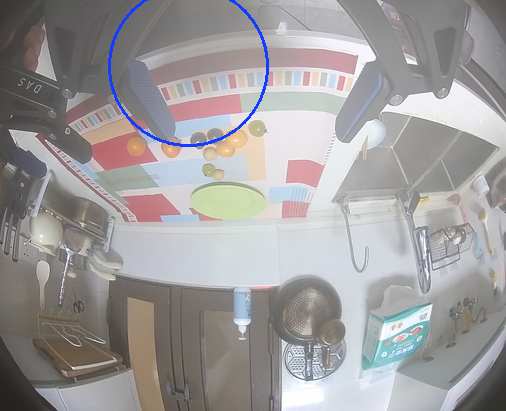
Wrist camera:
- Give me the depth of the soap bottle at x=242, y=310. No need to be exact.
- ~545 millimeters.
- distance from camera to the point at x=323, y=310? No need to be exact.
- ~486 millimeters.
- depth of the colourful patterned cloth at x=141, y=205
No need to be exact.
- ~594 millimeters.
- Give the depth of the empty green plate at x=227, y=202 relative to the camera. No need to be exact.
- ~574 millimeters.
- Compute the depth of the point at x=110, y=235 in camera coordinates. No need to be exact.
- ~652 millimeters.
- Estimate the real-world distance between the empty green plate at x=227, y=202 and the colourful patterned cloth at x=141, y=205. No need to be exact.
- ~315 millimeters.
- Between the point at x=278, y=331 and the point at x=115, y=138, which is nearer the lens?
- The point at x=115, y=138.
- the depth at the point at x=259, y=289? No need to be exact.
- ~628 millimeters.
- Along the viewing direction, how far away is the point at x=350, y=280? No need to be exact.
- ~554 millimeters.
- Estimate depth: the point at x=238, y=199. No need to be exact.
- ~562 millimeters.
